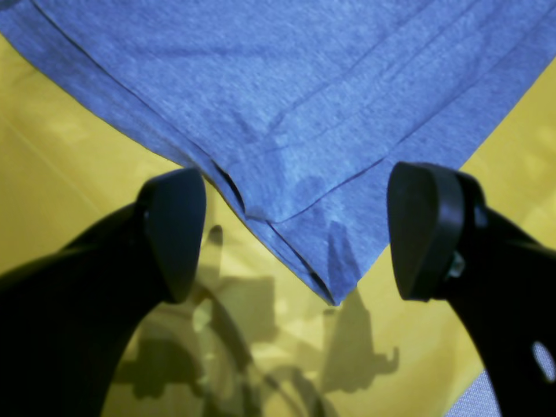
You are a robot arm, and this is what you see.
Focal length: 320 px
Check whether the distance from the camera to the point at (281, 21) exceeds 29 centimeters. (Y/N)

N

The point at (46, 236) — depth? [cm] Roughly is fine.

21

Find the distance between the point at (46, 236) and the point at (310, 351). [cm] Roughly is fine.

18

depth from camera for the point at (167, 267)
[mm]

84

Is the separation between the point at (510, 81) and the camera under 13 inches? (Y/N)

Y

